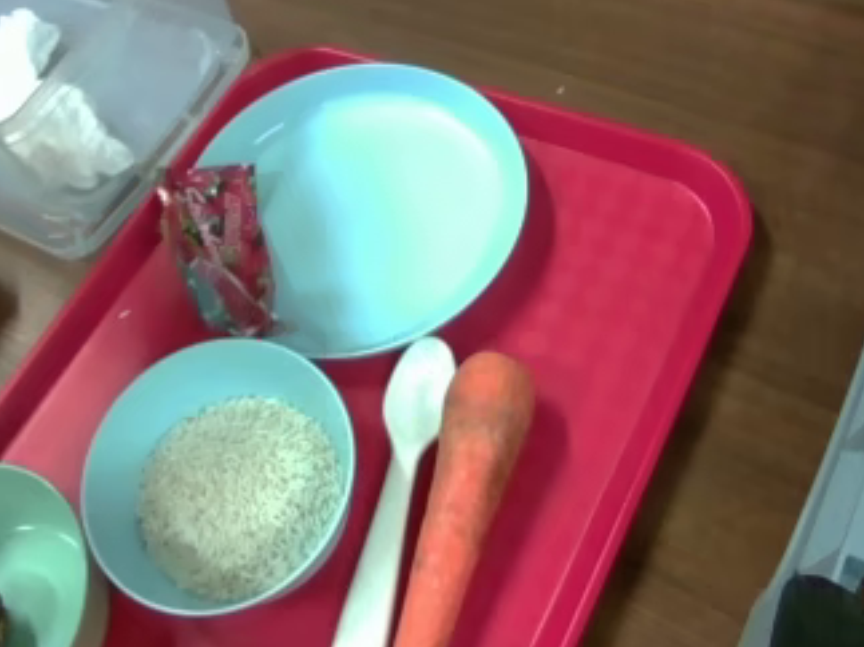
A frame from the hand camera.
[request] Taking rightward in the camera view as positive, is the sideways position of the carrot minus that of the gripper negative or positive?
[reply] positive
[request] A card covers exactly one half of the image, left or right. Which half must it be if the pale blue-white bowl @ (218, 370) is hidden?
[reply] left
